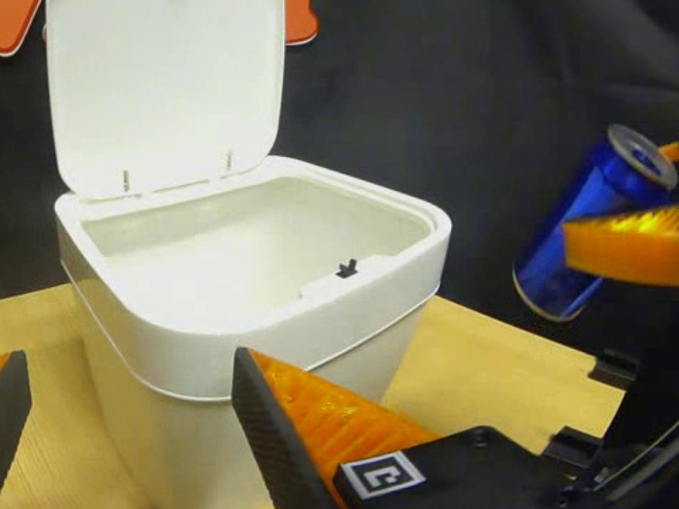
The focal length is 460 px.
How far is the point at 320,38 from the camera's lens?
0.664 metres

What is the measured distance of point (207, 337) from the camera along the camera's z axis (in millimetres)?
182

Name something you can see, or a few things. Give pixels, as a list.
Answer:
- white desktop bin (262,310)

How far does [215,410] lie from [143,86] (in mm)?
249

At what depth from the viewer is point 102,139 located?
0.903 ft

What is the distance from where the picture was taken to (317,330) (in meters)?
0.224

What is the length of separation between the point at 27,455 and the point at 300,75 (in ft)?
2.248

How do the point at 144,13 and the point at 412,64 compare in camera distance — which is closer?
the point at 144,13

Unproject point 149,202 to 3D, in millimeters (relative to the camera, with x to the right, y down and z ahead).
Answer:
(-144, -44, 320)

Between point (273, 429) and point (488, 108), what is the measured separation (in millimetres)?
783

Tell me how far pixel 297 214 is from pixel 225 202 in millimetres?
66

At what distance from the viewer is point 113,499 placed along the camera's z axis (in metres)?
0.327

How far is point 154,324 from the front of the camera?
0.589ft

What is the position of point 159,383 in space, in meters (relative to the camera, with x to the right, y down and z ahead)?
(-0.078, 0.073, 0.198)

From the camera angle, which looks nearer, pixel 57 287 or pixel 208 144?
pixel 208 144

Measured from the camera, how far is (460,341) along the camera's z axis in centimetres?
74.9

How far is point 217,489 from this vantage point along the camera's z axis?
272 mm

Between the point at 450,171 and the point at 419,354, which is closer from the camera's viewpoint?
the point at 419,354
